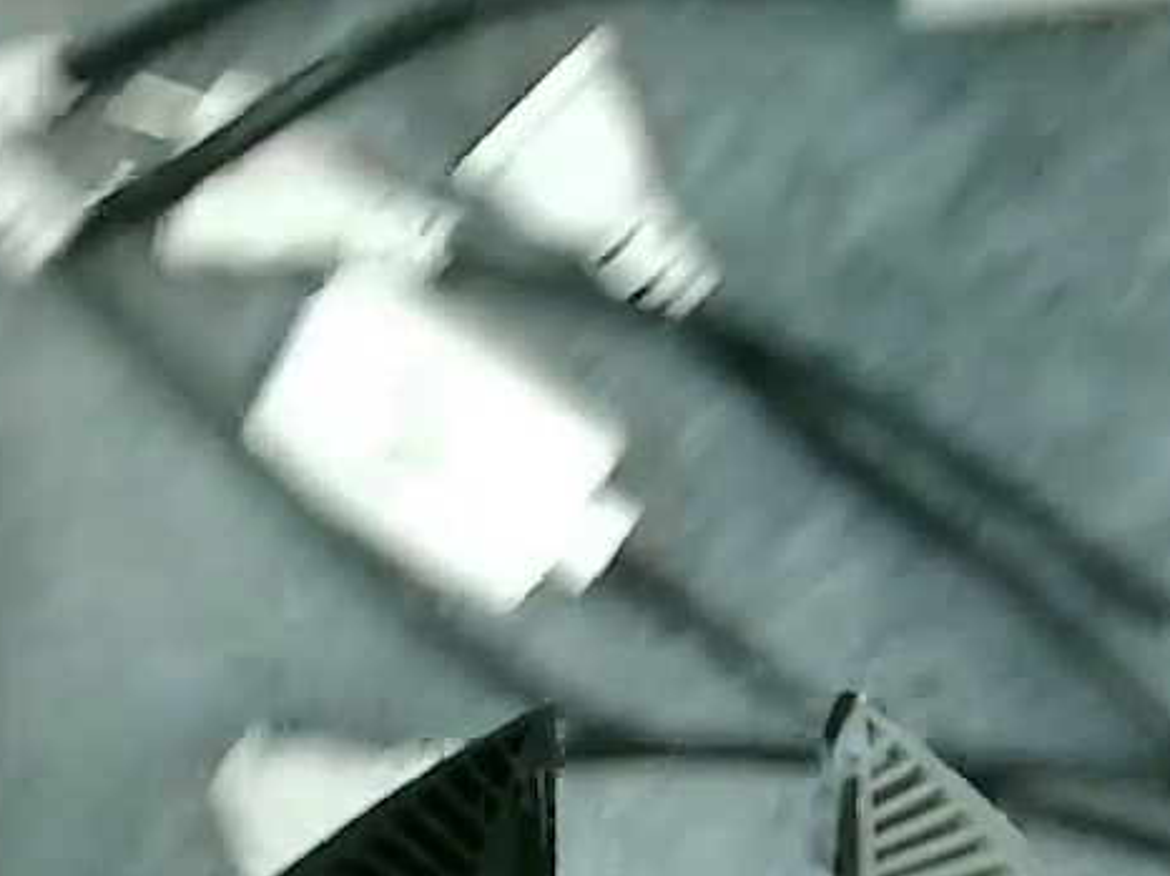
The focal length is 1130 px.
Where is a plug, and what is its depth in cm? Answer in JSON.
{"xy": [563, 164], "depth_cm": 17.3}
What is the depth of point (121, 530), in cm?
19.9
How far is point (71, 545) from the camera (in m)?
0.201
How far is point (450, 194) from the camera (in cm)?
17.6
